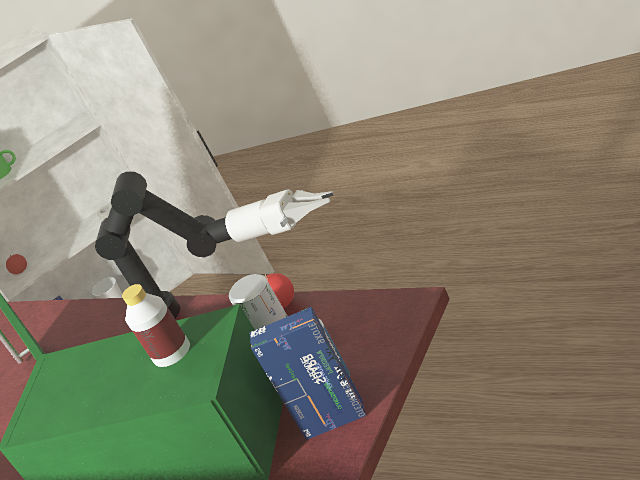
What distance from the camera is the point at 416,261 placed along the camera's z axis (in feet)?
11.006

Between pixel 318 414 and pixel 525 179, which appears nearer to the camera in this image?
pixel 318 414

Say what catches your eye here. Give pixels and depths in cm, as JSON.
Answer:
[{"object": "box", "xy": [307, 373], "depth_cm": 153.2}]

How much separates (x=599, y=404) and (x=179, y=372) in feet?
4.551

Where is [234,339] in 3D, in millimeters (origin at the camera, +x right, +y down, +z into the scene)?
(-121, 141, 1578)

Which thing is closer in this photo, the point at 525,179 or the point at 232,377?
the point at 232,377

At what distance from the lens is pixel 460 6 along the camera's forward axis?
3.797 m

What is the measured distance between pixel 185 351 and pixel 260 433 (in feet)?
0.518

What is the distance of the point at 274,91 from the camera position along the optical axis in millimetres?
4182

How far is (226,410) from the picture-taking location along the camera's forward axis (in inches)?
58.93

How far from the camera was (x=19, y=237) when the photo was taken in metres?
3.626

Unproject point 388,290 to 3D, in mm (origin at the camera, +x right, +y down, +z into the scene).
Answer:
(110, 81, 1794)

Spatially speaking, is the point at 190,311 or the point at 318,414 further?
the point at 190,311

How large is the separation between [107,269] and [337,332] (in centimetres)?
219.2

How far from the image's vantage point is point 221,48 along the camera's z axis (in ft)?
13.479

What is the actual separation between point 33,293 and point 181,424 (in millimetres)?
2336

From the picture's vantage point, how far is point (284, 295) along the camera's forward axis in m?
1.839

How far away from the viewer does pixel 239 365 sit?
1.571 meters
